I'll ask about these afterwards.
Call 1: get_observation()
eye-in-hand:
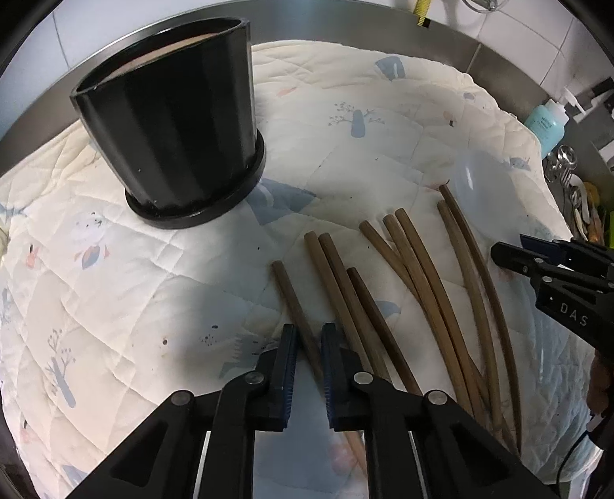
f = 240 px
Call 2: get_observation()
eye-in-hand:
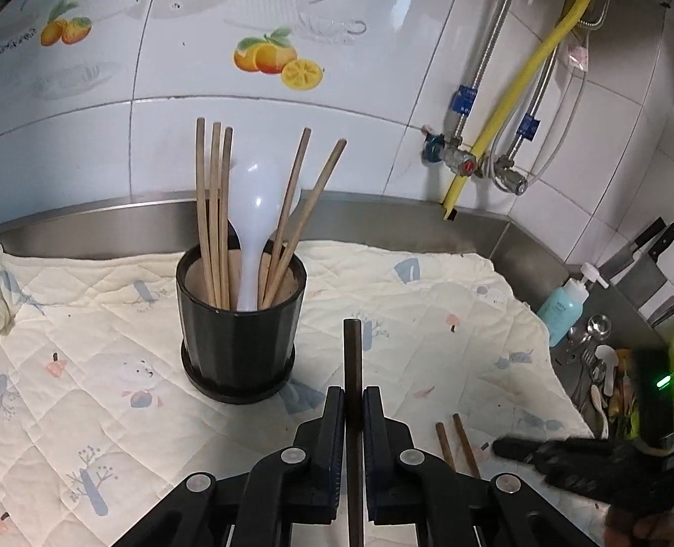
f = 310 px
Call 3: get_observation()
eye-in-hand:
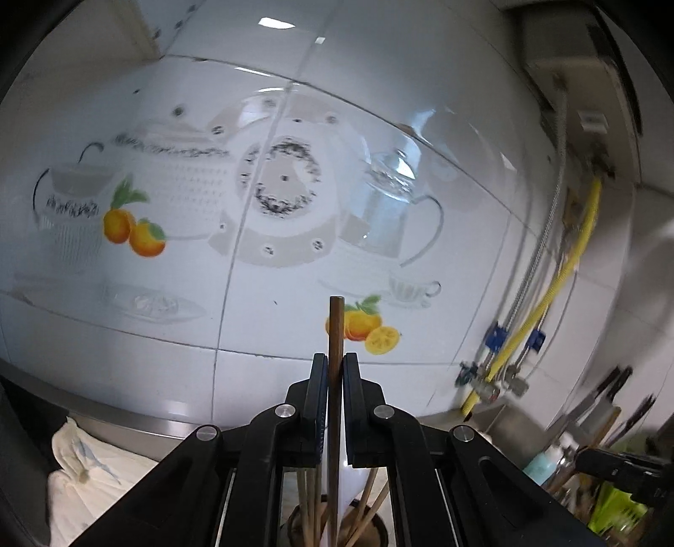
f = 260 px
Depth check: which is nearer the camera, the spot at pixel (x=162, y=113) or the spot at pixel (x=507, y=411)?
spot at pixel (x=162, y=113)
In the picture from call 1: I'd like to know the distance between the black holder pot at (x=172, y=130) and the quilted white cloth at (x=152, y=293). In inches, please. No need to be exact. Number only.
4
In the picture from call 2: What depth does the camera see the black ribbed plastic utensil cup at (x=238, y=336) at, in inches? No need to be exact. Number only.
8
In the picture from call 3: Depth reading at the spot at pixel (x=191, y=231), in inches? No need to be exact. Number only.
7
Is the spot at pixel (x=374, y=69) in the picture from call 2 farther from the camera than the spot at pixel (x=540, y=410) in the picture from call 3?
No.
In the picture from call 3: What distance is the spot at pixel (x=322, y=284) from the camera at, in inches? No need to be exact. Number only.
9
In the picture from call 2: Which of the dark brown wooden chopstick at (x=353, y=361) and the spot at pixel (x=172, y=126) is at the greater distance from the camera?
spot at pixel (x=172, y=126)
